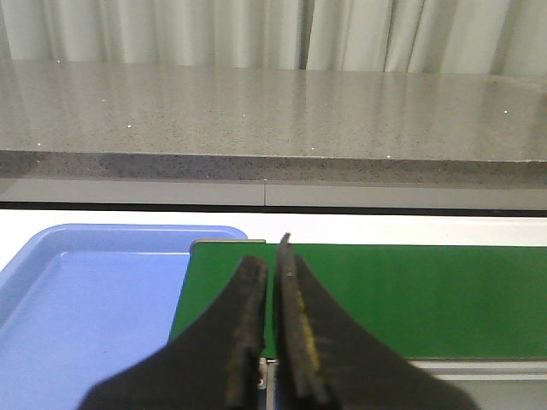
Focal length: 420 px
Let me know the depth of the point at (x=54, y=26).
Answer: 1101 mm
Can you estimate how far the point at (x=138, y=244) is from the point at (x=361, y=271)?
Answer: 284 mm
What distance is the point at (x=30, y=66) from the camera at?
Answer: 1090 mm
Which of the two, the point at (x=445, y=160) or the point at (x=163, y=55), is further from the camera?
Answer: the point at (x=163, y=55)
